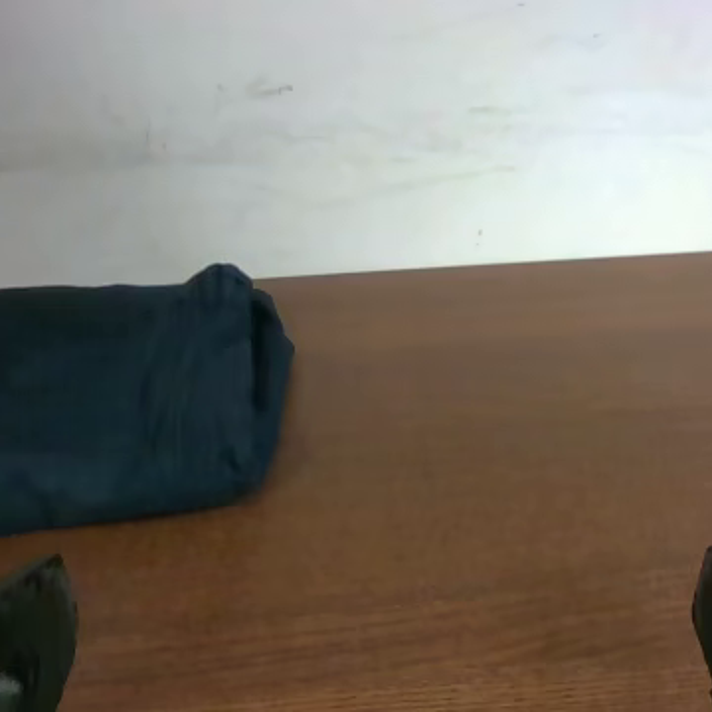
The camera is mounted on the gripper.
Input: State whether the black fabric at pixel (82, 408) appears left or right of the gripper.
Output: left
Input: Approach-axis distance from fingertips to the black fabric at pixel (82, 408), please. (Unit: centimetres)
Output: 25.0 cm
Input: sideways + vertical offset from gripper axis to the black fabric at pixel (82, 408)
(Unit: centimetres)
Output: left: 17.9 cm / down: 11.9 cm
